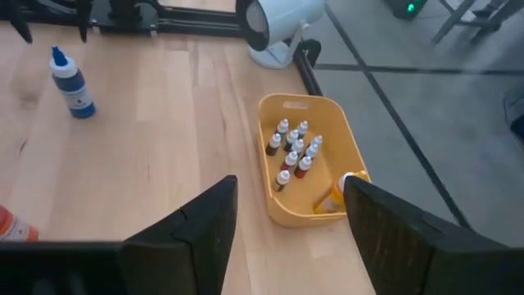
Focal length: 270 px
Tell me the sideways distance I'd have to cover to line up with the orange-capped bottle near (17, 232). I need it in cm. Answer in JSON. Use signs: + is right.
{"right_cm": -26.7}
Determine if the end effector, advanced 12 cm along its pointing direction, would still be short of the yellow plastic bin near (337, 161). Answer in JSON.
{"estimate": true}
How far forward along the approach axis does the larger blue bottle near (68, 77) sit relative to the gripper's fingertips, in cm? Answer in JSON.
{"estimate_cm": 26.6}
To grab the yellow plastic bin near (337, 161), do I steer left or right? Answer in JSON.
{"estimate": "right"}
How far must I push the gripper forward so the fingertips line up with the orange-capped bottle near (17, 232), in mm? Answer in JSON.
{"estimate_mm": 130}
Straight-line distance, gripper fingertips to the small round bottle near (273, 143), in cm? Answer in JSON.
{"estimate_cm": 31.8}
